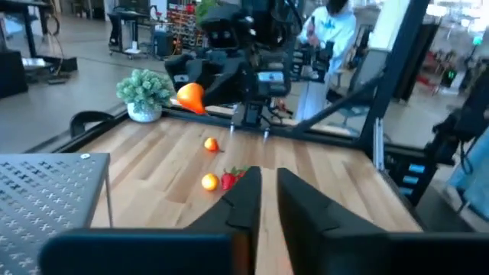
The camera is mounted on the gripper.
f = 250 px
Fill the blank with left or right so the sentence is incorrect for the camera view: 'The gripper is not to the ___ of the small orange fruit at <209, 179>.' Right.
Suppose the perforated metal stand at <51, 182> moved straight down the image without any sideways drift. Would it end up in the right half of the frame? No.
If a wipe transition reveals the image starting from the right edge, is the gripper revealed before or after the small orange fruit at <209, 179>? Before.
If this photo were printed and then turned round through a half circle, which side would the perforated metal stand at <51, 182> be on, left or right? Right.
